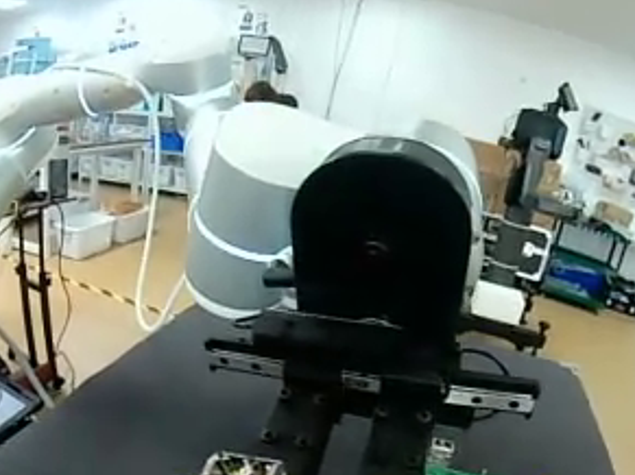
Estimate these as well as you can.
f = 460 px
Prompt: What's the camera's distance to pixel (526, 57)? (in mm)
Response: 3690 mm or so.

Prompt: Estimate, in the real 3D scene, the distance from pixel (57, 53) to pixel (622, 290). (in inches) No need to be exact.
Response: Around 273 in.

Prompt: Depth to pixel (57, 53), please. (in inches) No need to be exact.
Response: Approximately 198 in.

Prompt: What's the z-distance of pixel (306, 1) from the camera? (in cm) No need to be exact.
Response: The depth is 415 cm.

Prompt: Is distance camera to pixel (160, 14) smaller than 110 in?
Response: No

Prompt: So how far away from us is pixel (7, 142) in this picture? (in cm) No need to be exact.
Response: 68 cm or so.

